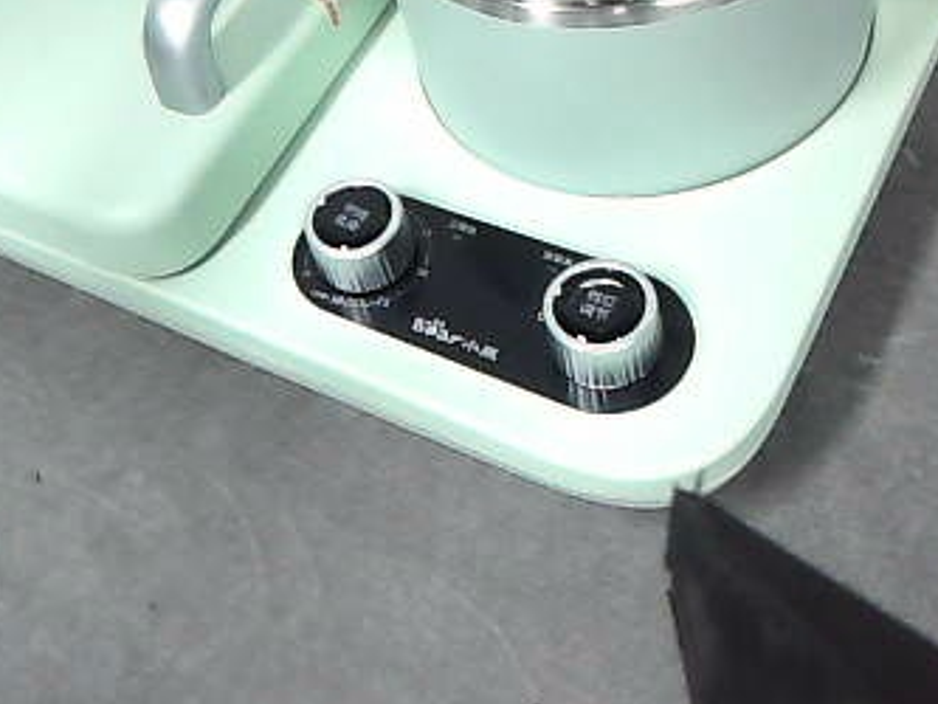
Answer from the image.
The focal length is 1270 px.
[request] Figure out whether the lid at pixel x=9, y=114 lies left or right of the hand.
1. right
2. left
[reply] 2. left
[request] Quick one: depth of the lid at pixel x=9, y=114?
1. 94.7 cm
2. 45.8 cm
[reply] 2. 45.8 cm
